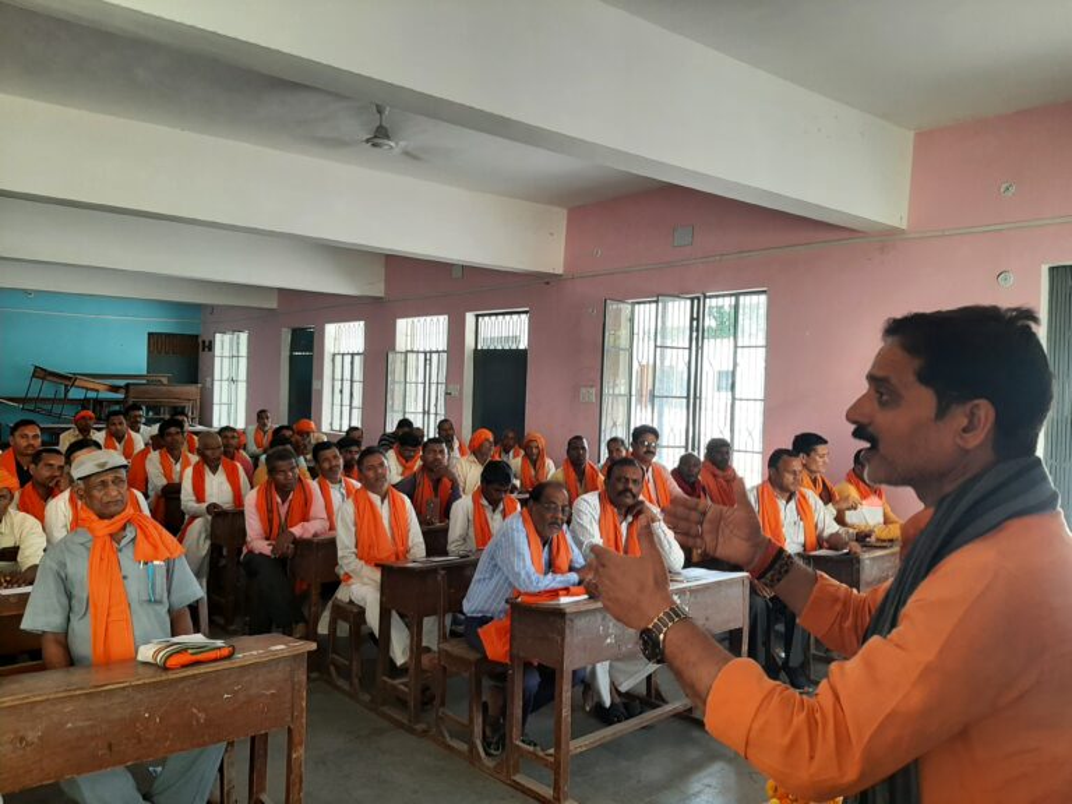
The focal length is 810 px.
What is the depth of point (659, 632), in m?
0.94
